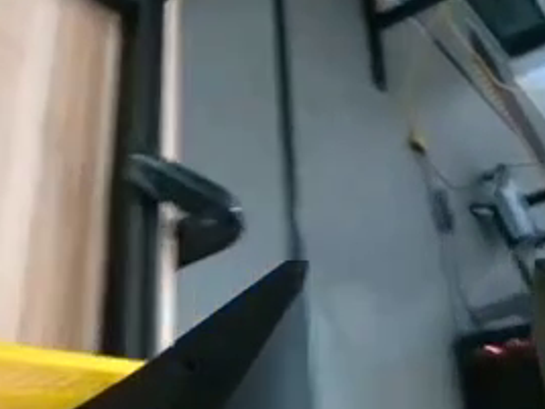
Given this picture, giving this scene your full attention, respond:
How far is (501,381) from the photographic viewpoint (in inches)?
98.53

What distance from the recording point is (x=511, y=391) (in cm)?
247.2

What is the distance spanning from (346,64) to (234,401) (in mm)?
2679

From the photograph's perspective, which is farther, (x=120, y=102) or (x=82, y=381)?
(x=120, y=102)

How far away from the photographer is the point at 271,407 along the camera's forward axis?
3.15 inches

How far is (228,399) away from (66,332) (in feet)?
0.86

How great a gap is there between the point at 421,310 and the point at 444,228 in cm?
55.8

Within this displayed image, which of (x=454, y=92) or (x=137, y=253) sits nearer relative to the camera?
(x=137, y=253)

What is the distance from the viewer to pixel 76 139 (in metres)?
0.35

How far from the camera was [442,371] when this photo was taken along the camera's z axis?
2479mm

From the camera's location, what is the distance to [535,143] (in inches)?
168.88

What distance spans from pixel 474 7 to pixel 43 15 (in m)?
4.11

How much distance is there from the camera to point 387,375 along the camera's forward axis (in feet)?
7.08

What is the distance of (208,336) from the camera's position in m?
0.08

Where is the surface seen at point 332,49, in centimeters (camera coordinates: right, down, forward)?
(24.6, -62.0, 259.7)

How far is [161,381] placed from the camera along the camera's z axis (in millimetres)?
68

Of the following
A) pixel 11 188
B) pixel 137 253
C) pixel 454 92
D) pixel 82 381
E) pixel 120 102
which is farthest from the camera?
pixel 454 92

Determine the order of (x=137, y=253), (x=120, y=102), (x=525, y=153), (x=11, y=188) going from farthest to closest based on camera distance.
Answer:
(x=525, y=153) > (x=120, y=102) > (x=137, y=253) > (x=11, y=188)

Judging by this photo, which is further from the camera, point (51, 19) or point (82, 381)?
point (51, 19)

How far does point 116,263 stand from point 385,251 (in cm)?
214.8

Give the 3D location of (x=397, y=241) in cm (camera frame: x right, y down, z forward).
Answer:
(49.2, 14.1, 252.3)

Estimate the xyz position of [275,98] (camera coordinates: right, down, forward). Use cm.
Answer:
(1.8, -34.6, 215.0)

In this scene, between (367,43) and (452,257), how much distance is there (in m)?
1.03
